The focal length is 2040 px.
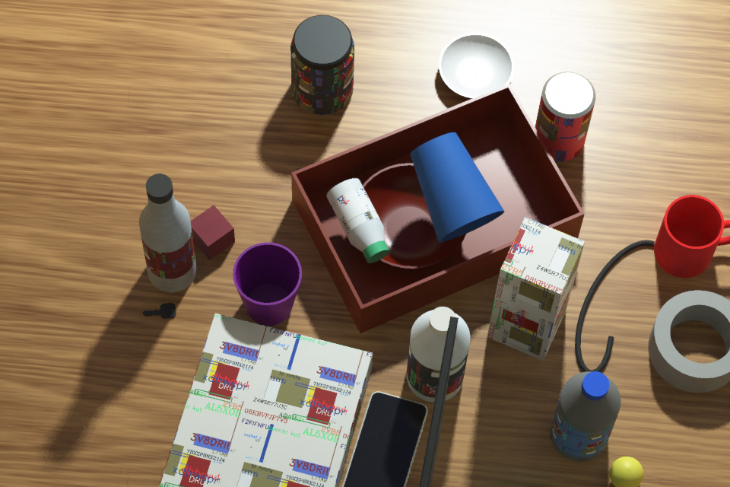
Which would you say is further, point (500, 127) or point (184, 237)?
point (500, 127)

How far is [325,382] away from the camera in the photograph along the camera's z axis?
2395 millimetres

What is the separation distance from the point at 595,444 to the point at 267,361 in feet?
1.302

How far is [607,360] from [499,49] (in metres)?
0.444

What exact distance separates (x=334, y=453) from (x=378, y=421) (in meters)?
0.090

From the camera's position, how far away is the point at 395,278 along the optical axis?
2.510 m

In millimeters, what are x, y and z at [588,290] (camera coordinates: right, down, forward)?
(275, 58, 2512)

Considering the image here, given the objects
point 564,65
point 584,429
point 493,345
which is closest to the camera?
point 584,429

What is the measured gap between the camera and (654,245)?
2539 mm

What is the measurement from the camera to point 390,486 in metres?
2.390

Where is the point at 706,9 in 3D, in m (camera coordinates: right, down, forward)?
(0.451, -0.309, 2.689)

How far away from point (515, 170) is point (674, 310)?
281mm

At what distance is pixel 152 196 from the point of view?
2299 millimetres

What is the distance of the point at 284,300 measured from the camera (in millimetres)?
2399

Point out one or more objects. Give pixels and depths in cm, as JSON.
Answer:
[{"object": "bowl", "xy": [476, 65], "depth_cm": 264.1}]

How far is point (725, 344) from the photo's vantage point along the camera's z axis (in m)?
2.481

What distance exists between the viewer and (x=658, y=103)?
2.627m

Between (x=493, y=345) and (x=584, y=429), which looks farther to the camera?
(x=493, y=345)
